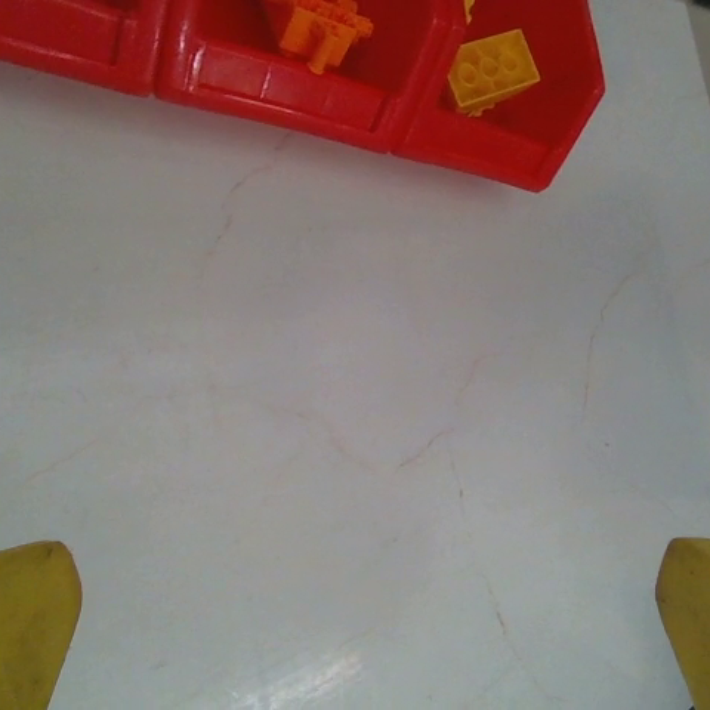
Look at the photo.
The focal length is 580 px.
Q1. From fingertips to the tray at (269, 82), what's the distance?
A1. Around 8.8 inches, I'd say.

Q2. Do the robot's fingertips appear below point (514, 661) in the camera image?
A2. No.

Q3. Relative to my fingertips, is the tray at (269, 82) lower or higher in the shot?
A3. In the shot, the tray at (269, 82) appears higher than the fingertips.

